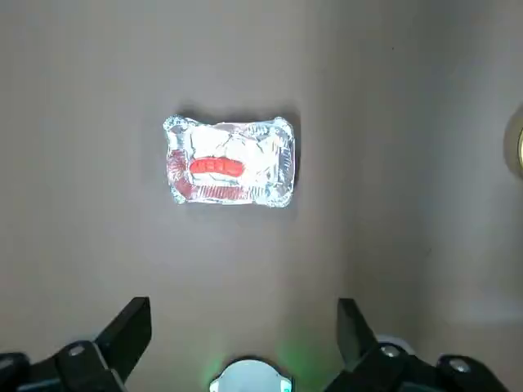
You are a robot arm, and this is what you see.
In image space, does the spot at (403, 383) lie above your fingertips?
No
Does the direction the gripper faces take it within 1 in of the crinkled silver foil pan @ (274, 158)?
No
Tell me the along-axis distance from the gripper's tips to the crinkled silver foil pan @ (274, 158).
0.440 m
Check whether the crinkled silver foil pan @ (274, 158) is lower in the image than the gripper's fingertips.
No
